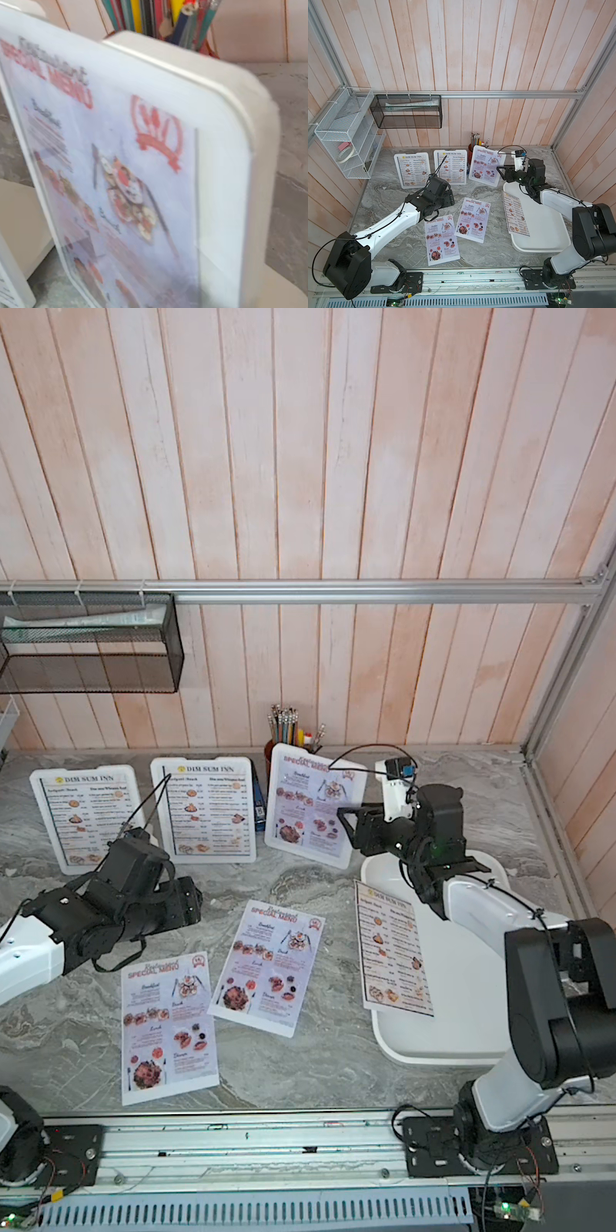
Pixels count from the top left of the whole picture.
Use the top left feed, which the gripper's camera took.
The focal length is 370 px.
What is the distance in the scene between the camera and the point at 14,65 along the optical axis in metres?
0.17

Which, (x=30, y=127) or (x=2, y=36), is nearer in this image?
(x=2, y=36)

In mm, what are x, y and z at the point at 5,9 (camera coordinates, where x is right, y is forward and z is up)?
(-63, 148, 56)

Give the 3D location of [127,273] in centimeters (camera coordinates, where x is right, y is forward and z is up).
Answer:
(-1.4, 17.5, -5.4)

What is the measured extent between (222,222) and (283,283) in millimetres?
188

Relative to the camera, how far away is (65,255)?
0.883 ft

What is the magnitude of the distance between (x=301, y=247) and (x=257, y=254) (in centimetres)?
19.2

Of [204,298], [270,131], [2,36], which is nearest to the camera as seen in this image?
[270,131]

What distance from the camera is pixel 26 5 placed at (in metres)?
0.15

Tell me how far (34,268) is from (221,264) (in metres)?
0.25

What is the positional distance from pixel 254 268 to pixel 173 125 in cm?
4.2

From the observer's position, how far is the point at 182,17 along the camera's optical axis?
0.23 meters

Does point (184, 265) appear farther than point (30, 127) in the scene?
No

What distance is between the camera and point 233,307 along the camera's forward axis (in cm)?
11.1

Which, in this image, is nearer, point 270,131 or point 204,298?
point 270,131

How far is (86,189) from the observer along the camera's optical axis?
16.8cm

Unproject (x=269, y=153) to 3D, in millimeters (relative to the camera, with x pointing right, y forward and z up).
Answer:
(24, 83, 0)

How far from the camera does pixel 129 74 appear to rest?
10.1cm

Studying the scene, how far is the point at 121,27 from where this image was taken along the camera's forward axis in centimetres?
27.5

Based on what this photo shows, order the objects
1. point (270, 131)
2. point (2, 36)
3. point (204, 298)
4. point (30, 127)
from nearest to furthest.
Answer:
point (270, 131) → point (204, 298) → point (2, 36) → point (30, 127)

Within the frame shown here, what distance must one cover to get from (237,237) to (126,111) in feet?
0.15

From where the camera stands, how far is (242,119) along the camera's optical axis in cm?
7.8
